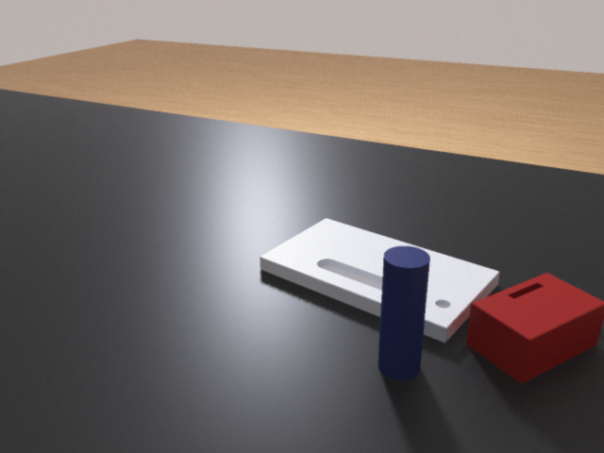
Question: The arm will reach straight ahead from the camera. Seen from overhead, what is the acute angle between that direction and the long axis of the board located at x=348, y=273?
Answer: Roughly 51°

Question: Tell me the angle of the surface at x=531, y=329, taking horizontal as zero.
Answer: Roughly 0°

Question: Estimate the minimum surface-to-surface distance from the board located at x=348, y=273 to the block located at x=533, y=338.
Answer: Roughly 1 centimetre

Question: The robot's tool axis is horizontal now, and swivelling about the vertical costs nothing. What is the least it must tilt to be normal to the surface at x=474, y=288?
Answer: Roughly 89°

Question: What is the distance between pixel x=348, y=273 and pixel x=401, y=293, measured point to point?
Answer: Roughly 11 centimetres

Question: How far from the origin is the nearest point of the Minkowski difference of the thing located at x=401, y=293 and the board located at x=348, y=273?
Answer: Roughly 2 centimetres

